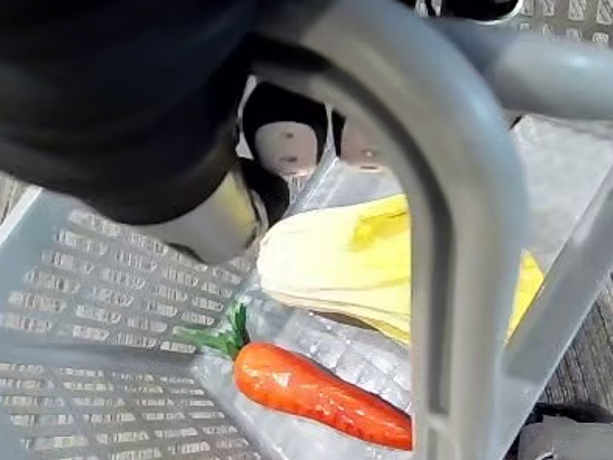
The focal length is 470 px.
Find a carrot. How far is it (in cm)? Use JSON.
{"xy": [276, 376], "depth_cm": 33.7}
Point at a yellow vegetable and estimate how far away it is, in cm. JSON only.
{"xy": [338, 260], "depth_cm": 32.2}
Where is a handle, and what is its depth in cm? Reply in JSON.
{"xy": [349, 48], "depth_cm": 6.2}
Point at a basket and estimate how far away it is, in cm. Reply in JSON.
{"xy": [89, 426], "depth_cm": 26.7}
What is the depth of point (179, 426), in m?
0.313
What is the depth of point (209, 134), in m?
0.075
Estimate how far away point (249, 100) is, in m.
0.105
